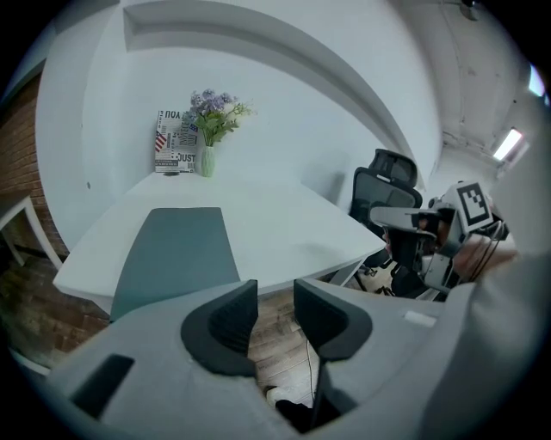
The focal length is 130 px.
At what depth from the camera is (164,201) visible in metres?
0.264

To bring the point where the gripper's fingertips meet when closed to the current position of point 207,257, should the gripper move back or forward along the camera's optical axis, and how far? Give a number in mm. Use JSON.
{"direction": "forward", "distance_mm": 56}

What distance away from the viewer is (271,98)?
48.8cm

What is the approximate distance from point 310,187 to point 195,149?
2.349 ft

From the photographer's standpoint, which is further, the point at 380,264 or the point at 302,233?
the point at 380,264

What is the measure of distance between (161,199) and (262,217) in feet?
0.875

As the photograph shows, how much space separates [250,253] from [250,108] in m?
0.633

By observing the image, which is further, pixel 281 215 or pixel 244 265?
pixel 281 215

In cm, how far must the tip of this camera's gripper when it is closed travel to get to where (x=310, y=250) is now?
15.7

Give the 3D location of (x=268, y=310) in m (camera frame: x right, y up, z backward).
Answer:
(-0.053, -0.639, -0.786)

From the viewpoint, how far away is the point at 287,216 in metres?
0.363

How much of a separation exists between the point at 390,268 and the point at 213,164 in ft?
7.878

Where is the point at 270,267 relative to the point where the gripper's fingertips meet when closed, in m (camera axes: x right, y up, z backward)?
(-0.016, -0.023, -0.083)

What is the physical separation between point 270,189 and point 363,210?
0.737 meters

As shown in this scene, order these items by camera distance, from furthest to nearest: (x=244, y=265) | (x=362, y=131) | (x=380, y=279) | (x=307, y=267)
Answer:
(x=380, y=279), (x=362, y=131), (x=307, y=267), (x=244, y=265)

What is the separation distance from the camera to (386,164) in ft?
2.020

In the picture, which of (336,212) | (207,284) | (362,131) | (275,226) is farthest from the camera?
(362,131)

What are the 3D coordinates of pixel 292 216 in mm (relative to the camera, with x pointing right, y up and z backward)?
(47, 7, -371)

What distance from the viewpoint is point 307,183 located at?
2.778 feet

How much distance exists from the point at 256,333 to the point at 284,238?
2.531ft

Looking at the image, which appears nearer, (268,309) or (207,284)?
(207,284)

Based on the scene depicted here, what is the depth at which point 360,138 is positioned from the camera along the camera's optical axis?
31.86 inches

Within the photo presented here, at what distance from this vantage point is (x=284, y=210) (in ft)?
1.293

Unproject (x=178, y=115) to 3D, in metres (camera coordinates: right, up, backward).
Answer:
(-0.382, 0.407, -0.358)

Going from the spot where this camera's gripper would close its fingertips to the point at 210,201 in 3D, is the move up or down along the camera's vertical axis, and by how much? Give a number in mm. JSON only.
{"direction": "up", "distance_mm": 99}

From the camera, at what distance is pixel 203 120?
344mm

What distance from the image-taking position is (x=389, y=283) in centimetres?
125.3
